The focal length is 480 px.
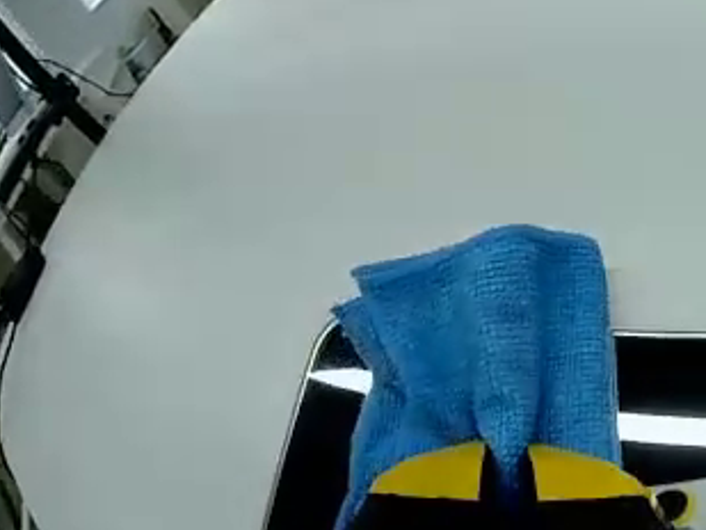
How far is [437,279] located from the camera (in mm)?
131

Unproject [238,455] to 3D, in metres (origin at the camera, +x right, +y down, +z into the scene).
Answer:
(-0.053, 0.081, 0.194)

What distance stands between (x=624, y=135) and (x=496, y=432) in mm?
130

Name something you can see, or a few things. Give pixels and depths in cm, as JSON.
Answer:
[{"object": "crumpled blue woven cleaning cloth", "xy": [490, 350], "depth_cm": 11.3}]

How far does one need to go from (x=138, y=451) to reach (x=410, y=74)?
10.34 inches

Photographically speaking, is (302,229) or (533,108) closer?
(533,108)

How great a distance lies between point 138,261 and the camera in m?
0.336

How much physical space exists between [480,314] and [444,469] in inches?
1.60

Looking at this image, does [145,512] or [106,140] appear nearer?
[145,512]

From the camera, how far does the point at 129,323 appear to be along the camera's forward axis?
30.1 cm

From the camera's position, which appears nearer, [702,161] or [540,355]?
[540,355]

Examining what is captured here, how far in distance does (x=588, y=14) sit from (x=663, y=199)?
13.2 cm

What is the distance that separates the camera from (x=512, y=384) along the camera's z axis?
0.108m

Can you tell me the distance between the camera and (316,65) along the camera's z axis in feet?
1.092

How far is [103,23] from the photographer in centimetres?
392.6

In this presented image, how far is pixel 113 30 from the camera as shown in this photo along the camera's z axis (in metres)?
4.009

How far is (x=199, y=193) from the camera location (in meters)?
0.327

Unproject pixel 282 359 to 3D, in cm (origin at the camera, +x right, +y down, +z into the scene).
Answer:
(-3.2, 4.1, 20.5)
